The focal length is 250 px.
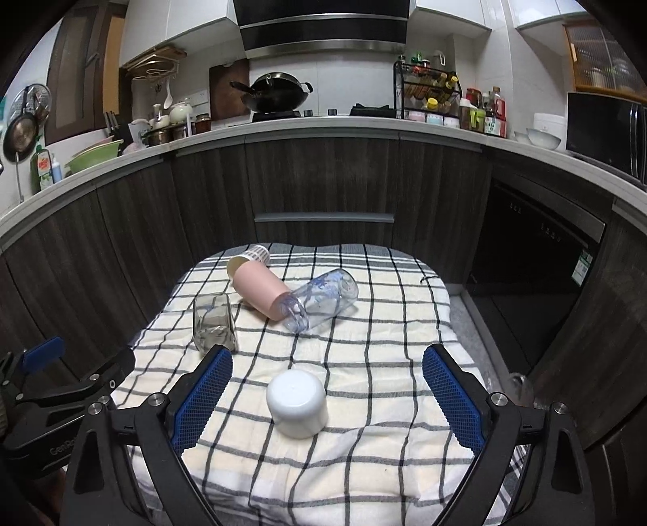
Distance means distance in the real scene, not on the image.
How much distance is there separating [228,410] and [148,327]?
0.861 ft

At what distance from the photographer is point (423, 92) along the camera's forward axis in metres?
0.99

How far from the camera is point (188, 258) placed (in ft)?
3.71

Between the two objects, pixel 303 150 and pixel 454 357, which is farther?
pixel 303 150

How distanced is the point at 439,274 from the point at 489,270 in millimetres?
277

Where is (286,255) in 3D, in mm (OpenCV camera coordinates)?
(-102, -58, 612)

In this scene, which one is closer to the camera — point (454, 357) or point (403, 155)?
point (454, 357)

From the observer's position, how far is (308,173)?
908 mm

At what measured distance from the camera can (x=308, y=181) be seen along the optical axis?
0.93 meters

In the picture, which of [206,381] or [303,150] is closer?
[206,381]

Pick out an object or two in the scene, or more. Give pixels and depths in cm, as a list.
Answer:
- checked cloth [364,404]: 28.6 cm
- white cup [297,402]: 22.7 cm

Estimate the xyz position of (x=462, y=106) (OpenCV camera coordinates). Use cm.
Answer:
(68.5, -87.7, 90.4)

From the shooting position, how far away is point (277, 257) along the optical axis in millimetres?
605

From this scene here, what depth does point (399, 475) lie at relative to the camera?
0.20 meters

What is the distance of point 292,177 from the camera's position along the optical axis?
92.2 centimetres

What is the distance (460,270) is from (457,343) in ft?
2.85

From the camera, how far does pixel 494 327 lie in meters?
0.83

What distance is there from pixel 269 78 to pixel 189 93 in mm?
824
